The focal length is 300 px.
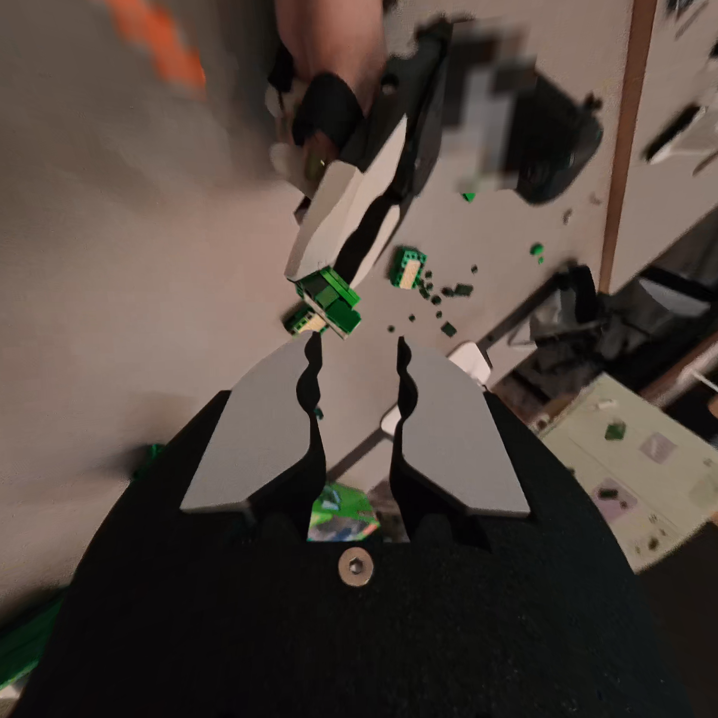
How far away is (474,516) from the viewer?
61mm

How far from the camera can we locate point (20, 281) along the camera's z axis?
21.0 centimetres

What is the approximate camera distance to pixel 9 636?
402mm

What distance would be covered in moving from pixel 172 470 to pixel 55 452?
35.3 centimetres

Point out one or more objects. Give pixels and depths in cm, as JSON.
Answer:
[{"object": "block", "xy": [330, 303], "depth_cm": 14.9}]

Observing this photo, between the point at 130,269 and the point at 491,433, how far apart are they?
0.917 feet

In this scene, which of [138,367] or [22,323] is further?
[138,367]

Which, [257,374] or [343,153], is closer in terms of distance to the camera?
[257,374]

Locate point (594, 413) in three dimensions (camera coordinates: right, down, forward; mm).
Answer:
(320, 74, 408)

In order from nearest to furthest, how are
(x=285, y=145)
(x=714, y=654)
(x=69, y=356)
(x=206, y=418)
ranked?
(x=206, y=418) → (x=285, y=145) → (x=69, y=356) → (x=714, y=654)

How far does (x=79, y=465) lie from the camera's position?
31.9 cm

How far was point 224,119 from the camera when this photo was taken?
0.683ft

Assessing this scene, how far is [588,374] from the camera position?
326.7 cm

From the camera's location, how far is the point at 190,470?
69mm

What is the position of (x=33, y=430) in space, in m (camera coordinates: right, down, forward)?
(-0.299, 0.066, 0.277)

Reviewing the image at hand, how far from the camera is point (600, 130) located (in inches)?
5.86

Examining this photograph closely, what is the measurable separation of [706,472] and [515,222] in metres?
0.379

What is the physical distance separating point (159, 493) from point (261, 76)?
10.27 inches
